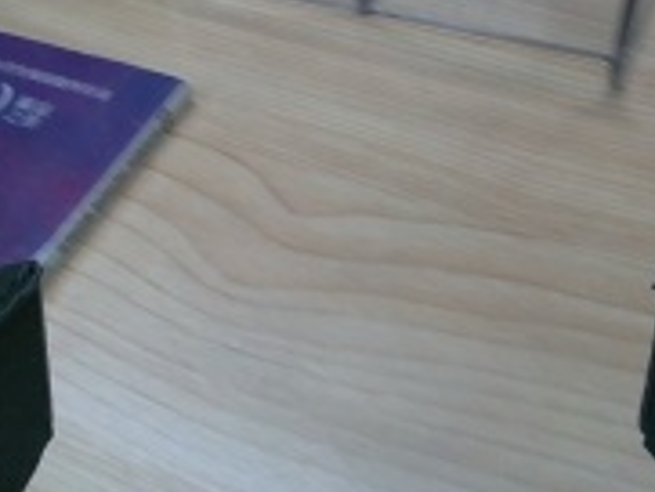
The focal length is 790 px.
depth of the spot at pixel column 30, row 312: 8.6 centimeters.
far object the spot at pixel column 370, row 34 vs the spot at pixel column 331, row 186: The spot at pixel column 370, row 34.
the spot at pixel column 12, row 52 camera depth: 24.2 centimeters.
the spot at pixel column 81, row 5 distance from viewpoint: 27.1 centimeters.
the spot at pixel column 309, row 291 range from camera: 18.7 centimeters.
